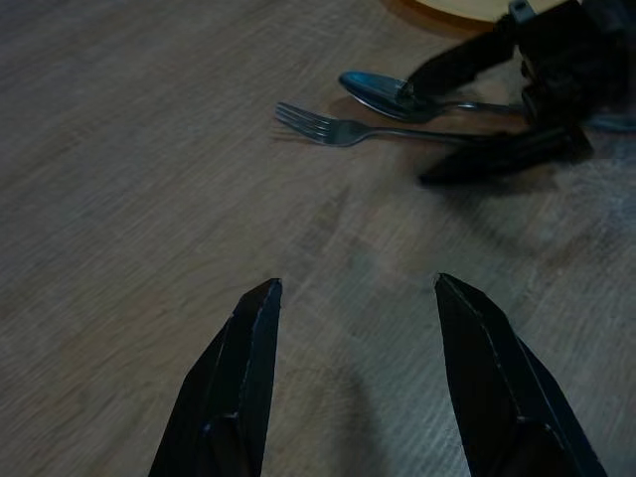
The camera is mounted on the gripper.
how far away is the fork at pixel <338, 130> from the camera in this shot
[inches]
10.2 inches

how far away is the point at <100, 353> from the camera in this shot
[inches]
7.2 inches

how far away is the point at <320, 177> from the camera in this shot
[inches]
9.3 inches

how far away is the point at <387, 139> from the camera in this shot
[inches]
9.9 inches

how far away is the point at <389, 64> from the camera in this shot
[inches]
11.6 inches

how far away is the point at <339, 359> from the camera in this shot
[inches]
7.1 inches

